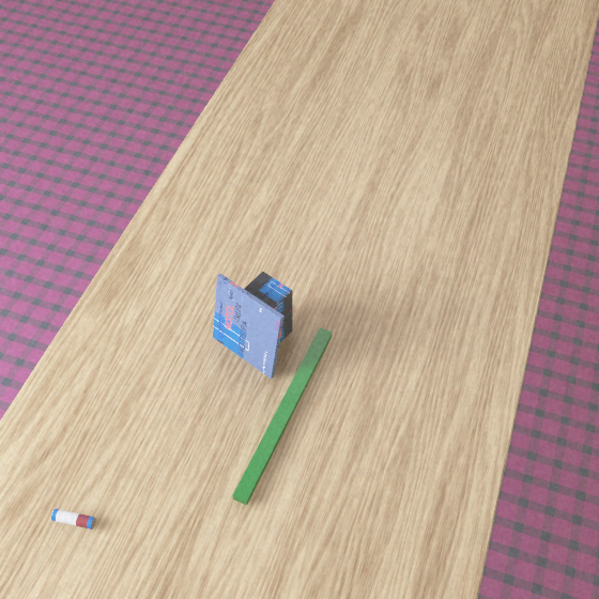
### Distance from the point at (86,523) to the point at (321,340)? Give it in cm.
38.1 centimetres.

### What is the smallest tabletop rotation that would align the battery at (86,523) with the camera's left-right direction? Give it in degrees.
12°.

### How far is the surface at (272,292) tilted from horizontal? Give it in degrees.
0°.

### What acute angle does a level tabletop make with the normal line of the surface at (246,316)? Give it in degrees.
11°.

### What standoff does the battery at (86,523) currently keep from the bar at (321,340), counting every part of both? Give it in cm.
16.3 centimetres.

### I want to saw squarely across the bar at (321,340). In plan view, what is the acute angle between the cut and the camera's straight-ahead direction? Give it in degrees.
66°.

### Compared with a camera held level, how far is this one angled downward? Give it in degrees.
53°.

